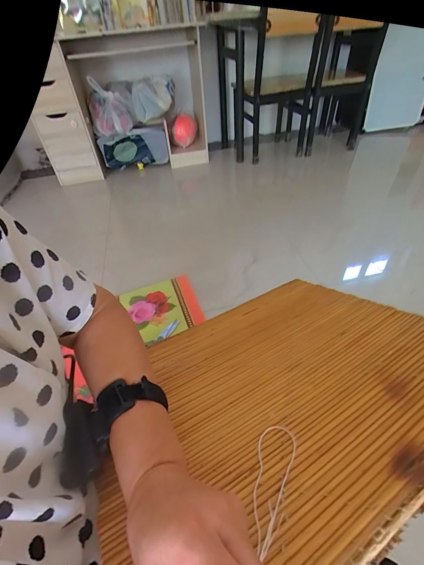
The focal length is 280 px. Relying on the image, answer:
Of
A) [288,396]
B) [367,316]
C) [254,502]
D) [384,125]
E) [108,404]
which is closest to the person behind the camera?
[254,502]

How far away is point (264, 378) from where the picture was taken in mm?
386

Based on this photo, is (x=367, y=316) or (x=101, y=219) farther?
(x=101, y=219)

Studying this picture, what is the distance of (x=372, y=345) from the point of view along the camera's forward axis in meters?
0.392

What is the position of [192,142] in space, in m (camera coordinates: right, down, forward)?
(-0.125, -0.916, 1.855)

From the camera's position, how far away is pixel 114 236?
213.8cm

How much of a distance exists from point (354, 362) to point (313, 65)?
126.5cm

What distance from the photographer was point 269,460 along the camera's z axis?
0.920ft

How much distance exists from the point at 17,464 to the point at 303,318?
1.375ft

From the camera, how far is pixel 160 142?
172.6 centimetres

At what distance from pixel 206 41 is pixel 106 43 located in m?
0.619

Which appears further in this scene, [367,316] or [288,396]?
[367,316]

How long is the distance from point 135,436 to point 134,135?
177.3cm

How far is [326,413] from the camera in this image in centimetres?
31.3

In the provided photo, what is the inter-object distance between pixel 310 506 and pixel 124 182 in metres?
2.025

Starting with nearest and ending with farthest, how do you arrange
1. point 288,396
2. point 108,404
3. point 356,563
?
point 356,563
point 108,404
point 288,396

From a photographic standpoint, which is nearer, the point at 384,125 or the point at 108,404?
the point at 108,404

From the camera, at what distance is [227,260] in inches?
92.63

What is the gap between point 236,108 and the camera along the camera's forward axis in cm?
174.6

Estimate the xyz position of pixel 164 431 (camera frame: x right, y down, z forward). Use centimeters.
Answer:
(-4.5, 14.1, 26.8)

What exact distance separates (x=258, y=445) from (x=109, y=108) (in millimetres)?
1856

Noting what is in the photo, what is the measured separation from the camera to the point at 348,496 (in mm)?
237

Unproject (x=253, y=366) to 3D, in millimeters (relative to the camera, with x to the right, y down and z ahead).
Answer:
(61, 122, 412)
